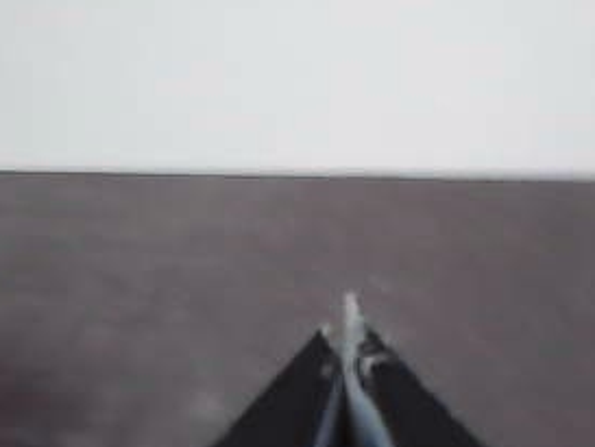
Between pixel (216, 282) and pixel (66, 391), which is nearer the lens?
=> Pixel (66, 391)
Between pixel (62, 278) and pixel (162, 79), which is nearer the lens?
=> Pixel (62, 278)
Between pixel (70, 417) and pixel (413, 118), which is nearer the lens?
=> Pixel (70, 417)
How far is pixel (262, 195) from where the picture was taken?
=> 81.3 centimetres
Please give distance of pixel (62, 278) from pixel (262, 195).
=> 18.4 centimetres
